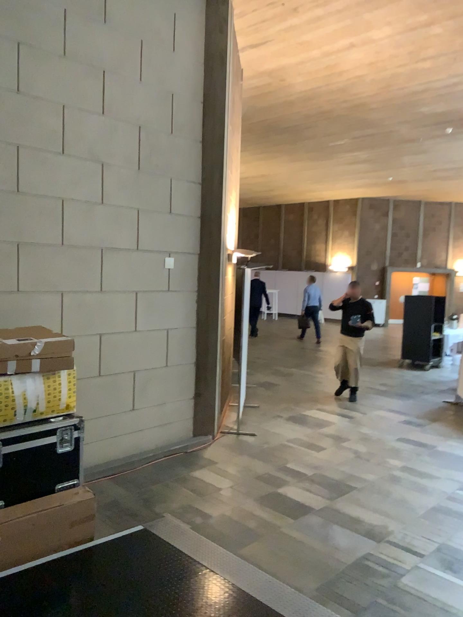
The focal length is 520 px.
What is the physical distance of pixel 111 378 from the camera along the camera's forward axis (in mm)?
4883

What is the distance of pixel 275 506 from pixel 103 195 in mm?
3074

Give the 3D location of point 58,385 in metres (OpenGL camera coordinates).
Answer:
(-1.22, -0.55, -3.60)

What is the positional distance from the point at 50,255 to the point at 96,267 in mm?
448

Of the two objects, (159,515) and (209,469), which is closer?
(159,515)

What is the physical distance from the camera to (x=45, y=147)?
4285mm

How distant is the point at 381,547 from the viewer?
359cm

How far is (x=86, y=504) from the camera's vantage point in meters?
3.54

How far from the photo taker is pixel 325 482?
463 centimetres

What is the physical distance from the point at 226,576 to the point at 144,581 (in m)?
0.50

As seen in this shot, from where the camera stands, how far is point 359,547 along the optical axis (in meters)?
3.58

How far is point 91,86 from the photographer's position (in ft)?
14.6

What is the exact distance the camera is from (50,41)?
167 inches

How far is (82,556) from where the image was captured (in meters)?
3.45

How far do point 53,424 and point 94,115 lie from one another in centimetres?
267

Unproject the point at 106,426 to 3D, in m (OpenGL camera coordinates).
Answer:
(-1.19, -1.13, -4.88)

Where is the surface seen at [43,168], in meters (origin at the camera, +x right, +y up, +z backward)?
(-1.57, 1.14, -4.28)

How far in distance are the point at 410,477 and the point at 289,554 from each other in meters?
1.85

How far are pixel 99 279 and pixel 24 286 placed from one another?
2.28ft
